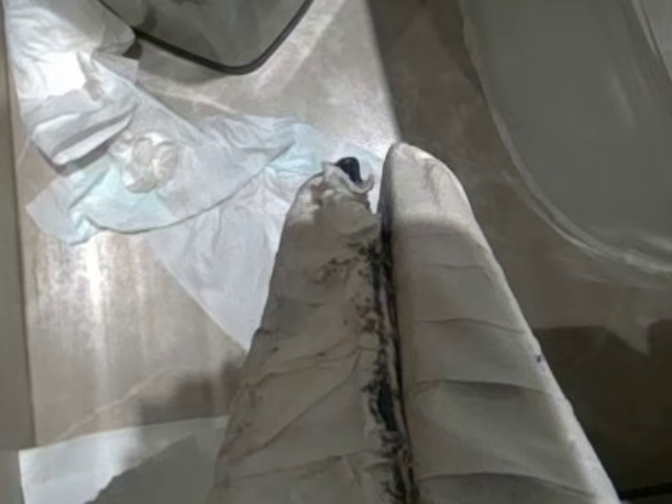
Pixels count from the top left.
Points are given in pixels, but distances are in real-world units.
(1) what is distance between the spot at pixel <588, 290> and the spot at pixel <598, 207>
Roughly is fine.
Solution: 8 centimetres
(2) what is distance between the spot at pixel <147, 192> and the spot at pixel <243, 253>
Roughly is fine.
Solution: 8 centimetres
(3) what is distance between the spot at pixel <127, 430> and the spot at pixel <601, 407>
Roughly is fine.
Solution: 35 centimetres
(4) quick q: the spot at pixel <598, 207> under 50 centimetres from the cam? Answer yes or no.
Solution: no
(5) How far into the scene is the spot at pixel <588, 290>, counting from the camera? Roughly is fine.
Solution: 73 centimetres
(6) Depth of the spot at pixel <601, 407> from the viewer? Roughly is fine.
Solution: 72 centimetres
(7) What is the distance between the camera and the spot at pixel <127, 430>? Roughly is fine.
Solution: 68 centimetres
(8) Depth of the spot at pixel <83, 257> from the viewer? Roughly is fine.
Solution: 70 centimetres
